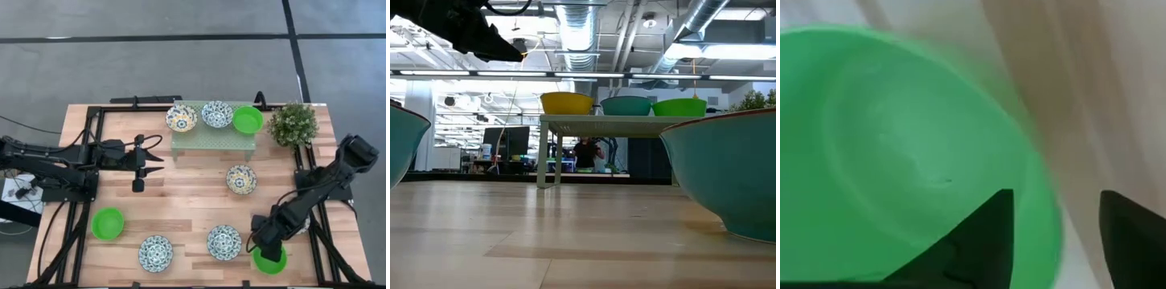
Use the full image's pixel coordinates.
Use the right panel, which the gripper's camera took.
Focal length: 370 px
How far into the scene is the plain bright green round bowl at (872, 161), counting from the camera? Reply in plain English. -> It's roughly 5.9 inches from the lens.
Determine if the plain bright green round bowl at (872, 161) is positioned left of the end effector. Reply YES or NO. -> YES
